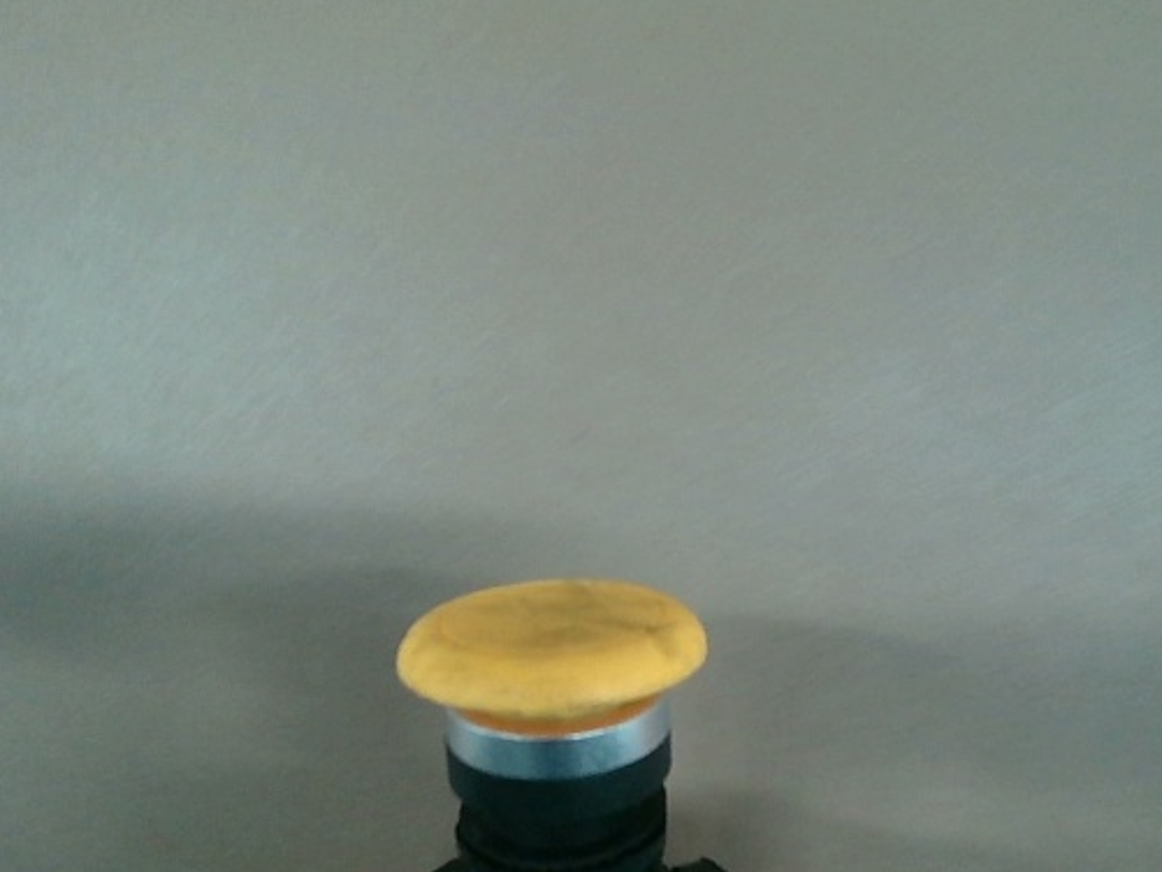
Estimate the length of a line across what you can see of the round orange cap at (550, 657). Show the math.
Physical size ≈ 3.9 cm
Edge pixels: (397, 657), (706, 657)
Size in the image = 706 - 397 = 309 px
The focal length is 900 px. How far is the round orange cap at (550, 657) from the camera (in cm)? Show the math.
Distance = focal length * physical size / size in the image = 900 * 3.9 / 309 = 11.4 cm
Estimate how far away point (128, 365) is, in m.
0.19
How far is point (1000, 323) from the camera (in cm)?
19.2
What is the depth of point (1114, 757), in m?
0.20
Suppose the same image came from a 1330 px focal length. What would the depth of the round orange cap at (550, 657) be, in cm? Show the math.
Distance = focal length * physical size / size in the image = 1330 * 3.9 / 309 = 16.8 cm
